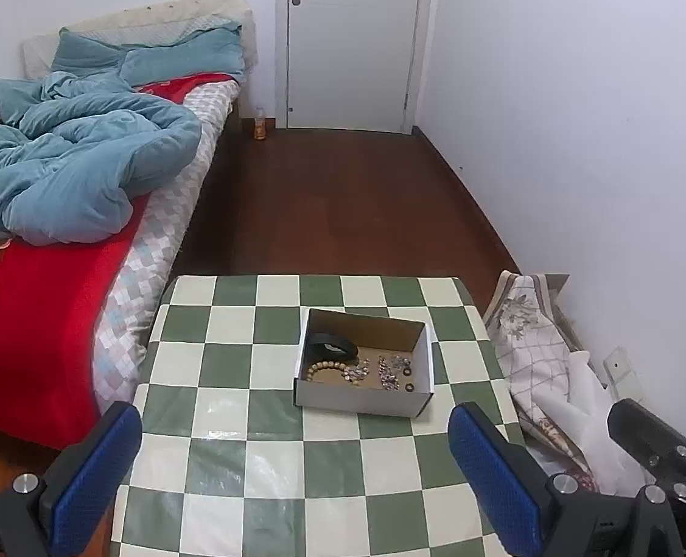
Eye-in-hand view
How far away does the point at x=455, y=423 sit from the point where this was shot? Measure in inches. 4.4 inches
Estimate the true distance between the point at x=148, y=446 and the point at x=14, y=109. Measure in inches. 53.1 inches
what depth is the point at x=173, y=411 at
Measure in inches. 17.9 inches
In terms of depth, which comes first from the camera: the point at x=300, y=250 or the point at x=148, y=446? the point at x=148, y=446
